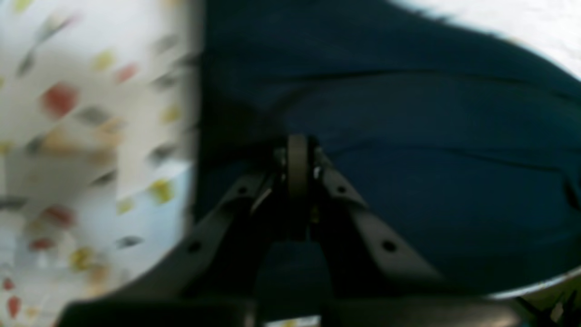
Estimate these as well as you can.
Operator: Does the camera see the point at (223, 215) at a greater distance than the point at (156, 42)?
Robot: No
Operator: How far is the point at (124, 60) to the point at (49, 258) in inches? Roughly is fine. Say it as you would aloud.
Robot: Four inches
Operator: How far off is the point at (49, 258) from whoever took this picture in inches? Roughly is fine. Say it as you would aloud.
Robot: Five inches
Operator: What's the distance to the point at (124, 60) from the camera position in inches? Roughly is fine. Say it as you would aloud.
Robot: Five inches
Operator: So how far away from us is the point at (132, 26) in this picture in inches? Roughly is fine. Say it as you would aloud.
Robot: Five inches
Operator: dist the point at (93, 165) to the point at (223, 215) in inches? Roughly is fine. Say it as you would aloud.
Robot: Four inches
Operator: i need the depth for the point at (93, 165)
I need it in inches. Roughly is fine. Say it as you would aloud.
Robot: Five inches
